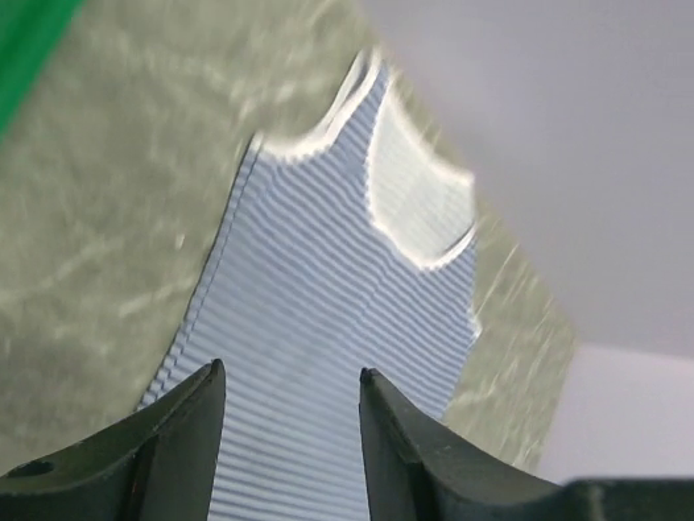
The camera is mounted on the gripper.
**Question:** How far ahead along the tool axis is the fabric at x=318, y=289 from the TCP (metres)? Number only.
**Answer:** 0.238

